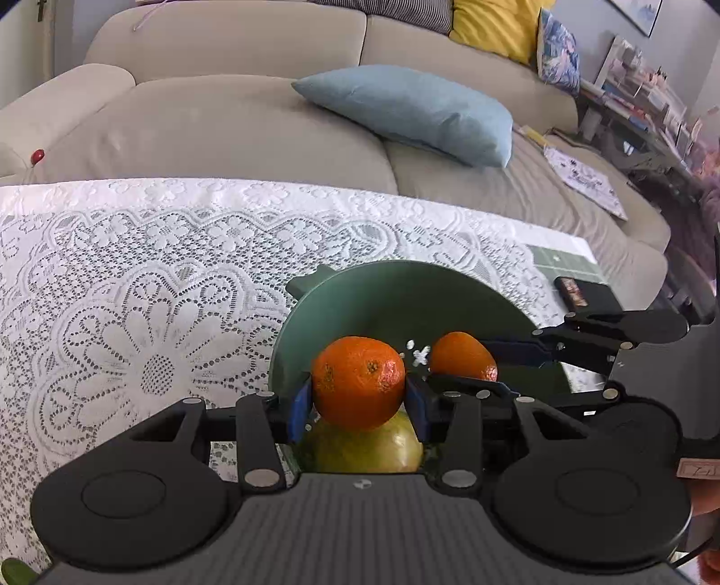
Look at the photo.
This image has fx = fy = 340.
Q1. Of the dark green bowl located at <393, 301> and the large orange located at <358, 374>, which has the smaller depth?
A1. large orange

Q2. the large orange located at <358, 374> how wide
I need it in cm. Digits only.
A2. 3.9

